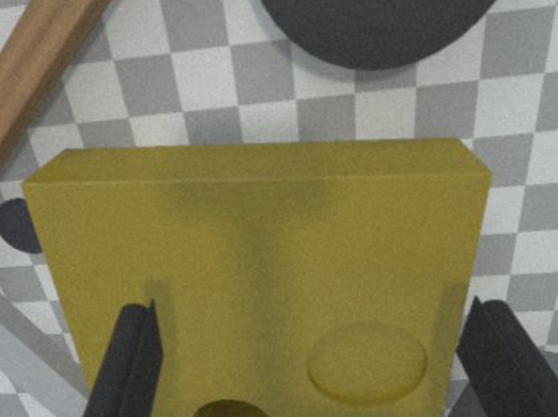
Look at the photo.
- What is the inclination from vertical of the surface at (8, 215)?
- ~90 deg
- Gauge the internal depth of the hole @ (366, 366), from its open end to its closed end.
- ~0.003 m
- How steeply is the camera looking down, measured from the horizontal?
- ~62 deg
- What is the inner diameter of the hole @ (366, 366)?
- ~0.043 m
